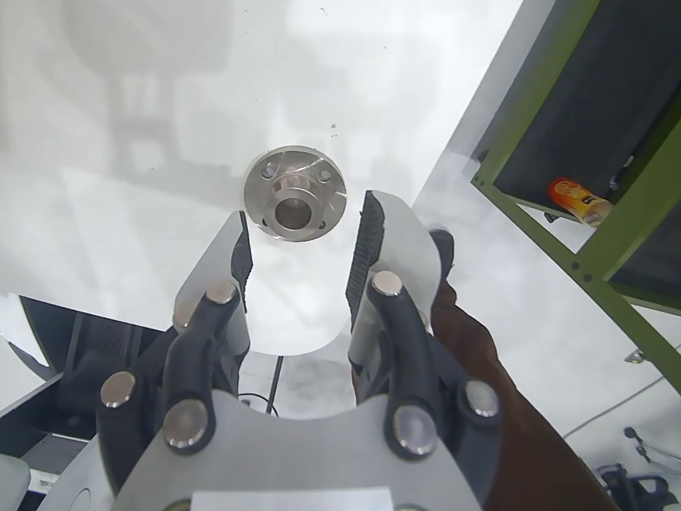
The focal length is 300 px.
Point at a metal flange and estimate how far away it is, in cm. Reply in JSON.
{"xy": [294, 193], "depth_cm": 15.1}
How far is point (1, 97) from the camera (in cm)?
15.2
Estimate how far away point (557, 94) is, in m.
0.579
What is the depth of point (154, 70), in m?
0.143
